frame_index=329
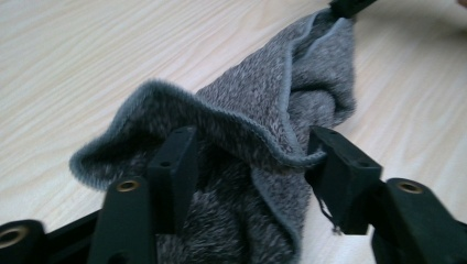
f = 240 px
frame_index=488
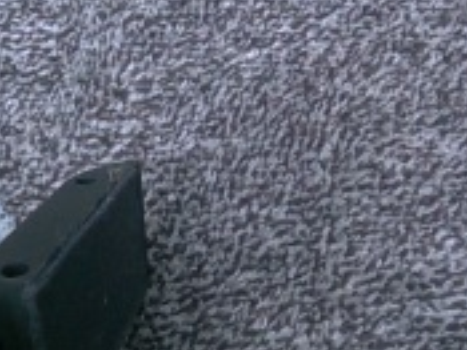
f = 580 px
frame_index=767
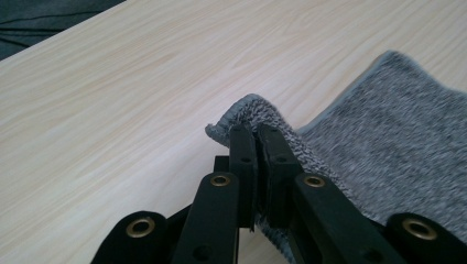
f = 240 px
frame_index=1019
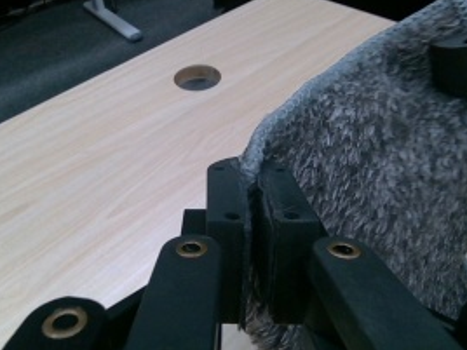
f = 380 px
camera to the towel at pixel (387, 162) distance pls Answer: About 0.13 meters.
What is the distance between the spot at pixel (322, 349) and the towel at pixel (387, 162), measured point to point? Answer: About 0.08 meters.
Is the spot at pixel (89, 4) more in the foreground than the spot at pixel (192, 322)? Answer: No.
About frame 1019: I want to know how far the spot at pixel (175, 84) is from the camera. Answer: About 0.39 meters.
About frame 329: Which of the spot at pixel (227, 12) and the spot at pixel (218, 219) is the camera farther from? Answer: The spot at pixel (227, 12).
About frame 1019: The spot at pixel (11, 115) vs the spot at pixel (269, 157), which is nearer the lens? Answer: The spot at pixel (269, 157).
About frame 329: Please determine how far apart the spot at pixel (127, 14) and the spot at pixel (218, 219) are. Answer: About 0.25 meters.
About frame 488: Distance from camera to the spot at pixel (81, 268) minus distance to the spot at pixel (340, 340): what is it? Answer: About -0.03 meters.
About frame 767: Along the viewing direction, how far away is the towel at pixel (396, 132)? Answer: About 0.21 meters.
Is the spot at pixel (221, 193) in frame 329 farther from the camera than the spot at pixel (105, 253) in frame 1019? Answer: No.
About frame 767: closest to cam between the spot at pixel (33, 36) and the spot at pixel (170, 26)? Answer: The spot at pixel (170, 26).
